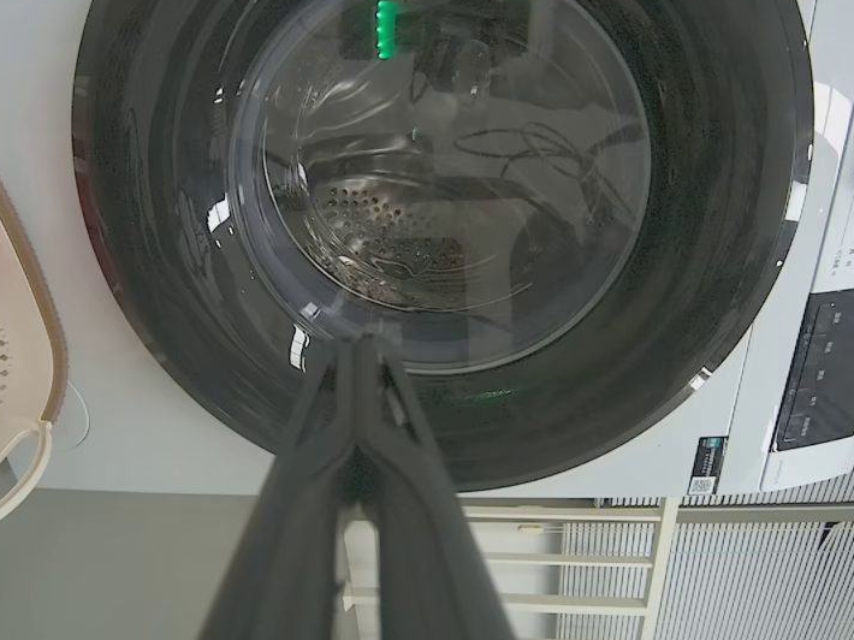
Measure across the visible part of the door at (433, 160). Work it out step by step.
True size ≈ 50.1 cm
Endpoints: (73, 160), (808, 160)
Size in the image = 808 - 73 = 735 px
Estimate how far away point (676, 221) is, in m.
0.413
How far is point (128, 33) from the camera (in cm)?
39.4
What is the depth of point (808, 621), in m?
1.594
